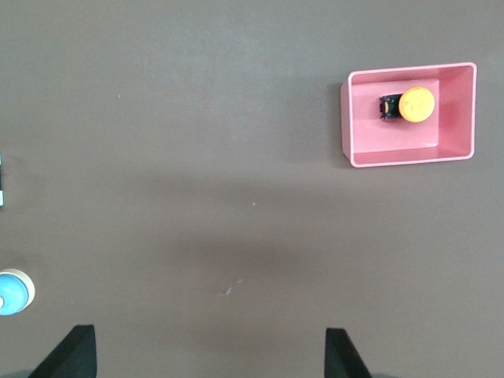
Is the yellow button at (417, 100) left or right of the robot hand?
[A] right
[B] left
A
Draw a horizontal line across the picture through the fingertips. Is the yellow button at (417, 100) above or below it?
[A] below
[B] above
B
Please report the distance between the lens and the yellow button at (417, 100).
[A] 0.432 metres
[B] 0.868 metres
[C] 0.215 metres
A
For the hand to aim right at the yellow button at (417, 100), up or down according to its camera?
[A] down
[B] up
B
